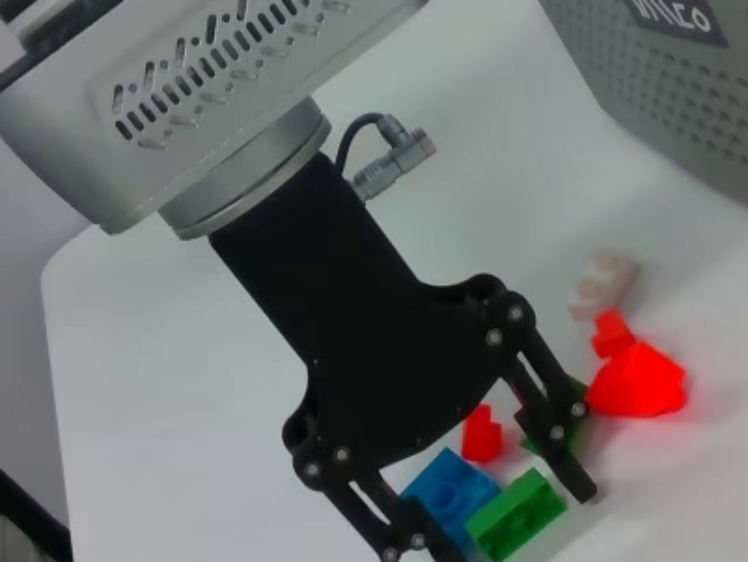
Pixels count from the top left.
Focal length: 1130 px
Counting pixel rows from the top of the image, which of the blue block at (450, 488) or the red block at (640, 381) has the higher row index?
The blue block
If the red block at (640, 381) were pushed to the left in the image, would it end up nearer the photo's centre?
Yes
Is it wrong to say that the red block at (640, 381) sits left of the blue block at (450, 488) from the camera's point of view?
Yes
